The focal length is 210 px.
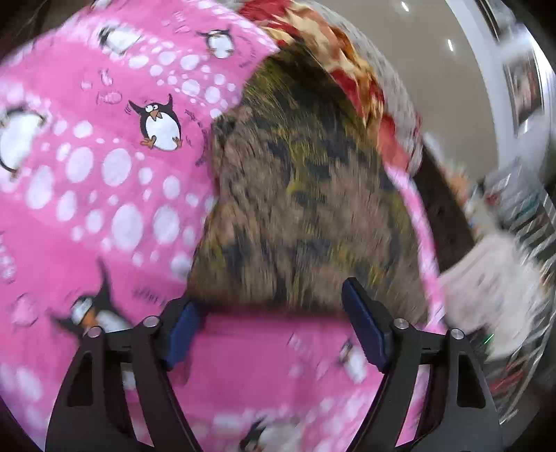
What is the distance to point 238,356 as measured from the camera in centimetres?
10.5

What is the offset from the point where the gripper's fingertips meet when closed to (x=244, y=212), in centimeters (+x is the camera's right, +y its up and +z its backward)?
(-2.0, 4.5, -0.8)

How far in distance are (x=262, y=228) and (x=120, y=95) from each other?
15.1cm

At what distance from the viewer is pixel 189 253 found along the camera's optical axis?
0.375ft

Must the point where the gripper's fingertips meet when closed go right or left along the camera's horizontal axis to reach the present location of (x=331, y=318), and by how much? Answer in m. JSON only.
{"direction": "right", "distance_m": 0.047}

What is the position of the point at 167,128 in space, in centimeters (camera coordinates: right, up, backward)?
(-8.0, 7.4, -13.2)

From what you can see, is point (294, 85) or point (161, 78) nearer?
point (161, 78)

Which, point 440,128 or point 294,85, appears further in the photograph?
point 440,128

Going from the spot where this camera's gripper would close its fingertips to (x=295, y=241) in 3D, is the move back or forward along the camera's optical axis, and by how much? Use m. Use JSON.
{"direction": "forward", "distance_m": 0.028}

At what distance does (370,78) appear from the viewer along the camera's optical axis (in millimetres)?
670

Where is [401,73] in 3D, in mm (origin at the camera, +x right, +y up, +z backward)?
(735, 905, -842)

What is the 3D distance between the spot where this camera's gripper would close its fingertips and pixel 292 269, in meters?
0.020

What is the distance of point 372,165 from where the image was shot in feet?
0.998

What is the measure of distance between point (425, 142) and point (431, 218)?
0.601 meters

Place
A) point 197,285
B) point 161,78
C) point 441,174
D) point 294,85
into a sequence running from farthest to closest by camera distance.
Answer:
1. point 441,174
2. point 294,85
3. point 161,78
4. point 197,285

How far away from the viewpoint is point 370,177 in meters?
0.291

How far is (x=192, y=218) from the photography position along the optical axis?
126 millimetres

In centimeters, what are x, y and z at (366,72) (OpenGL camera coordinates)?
(37.6, 64.4, -65.2)

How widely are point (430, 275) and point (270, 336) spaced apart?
1.714 feet

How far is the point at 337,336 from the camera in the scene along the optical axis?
16.2cm

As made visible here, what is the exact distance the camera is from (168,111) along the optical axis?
0.135 meters

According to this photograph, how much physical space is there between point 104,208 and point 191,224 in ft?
0.181

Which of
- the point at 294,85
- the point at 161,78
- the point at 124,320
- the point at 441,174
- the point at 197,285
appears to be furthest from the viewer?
the point at 441,174

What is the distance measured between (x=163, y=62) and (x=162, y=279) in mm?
191

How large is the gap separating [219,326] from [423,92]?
60.98 inches

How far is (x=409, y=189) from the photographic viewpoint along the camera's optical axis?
574 millimetres

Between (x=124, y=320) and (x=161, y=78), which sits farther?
(x=161, y=78)
